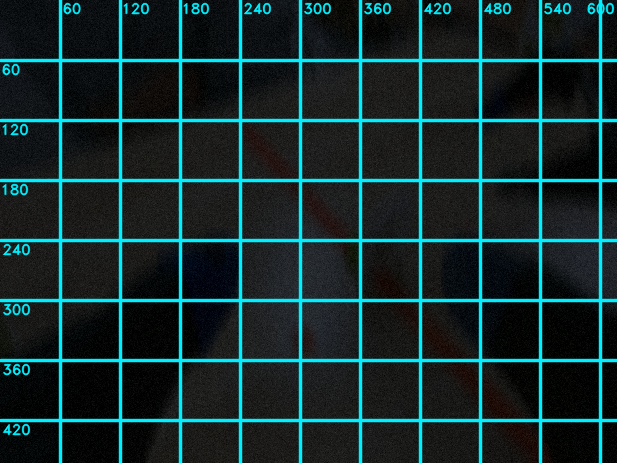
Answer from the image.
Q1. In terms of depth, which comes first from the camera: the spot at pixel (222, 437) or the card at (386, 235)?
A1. spot at pixel (222, 437)

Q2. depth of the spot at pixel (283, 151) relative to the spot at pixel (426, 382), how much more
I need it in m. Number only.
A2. 0.191

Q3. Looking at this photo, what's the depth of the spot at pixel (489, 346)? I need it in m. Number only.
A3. 0.109

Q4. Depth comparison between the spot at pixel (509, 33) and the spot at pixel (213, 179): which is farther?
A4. spot at pixel (509, 33)

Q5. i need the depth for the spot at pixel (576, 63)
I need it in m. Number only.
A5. 0.310

